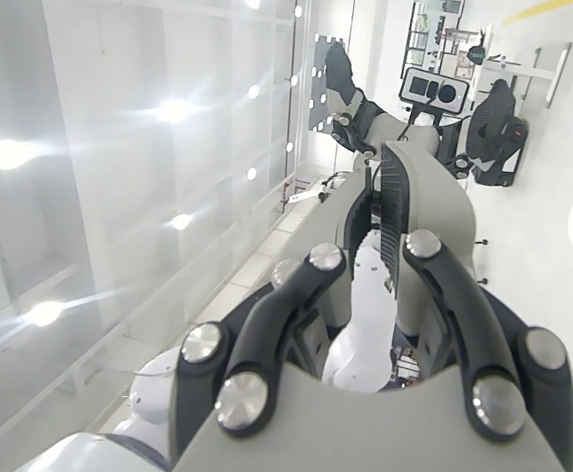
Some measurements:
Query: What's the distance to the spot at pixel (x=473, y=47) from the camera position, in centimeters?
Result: It's about 194.8 cm away.
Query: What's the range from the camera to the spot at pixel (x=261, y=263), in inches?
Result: The depth is 357.7 in.
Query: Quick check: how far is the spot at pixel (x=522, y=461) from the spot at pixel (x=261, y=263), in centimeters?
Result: They're about 906.4 cm apart.
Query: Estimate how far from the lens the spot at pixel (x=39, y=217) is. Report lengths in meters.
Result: That's 5.370 m.
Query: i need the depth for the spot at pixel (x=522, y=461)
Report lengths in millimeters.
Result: The camera is 54 mm from the spot at pixel (x=522, y=461).
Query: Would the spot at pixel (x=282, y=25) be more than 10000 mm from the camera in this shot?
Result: Nope.
